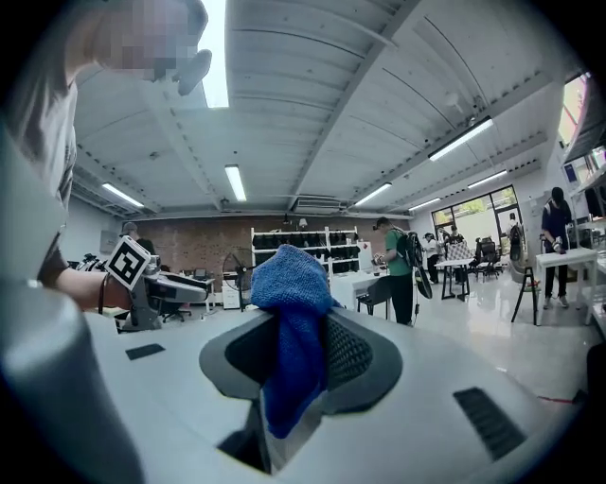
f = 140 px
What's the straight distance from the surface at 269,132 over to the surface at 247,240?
about 293.4 centimeters
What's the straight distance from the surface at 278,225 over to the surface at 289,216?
about 40.5 centimeters
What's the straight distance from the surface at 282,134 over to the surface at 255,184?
about 155.9 centimeters
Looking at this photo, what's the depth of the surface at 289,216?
about 427.4 centimeters
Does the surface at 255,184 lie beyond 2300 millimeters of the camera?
yes
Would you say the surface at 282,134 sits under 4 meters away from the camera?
yes
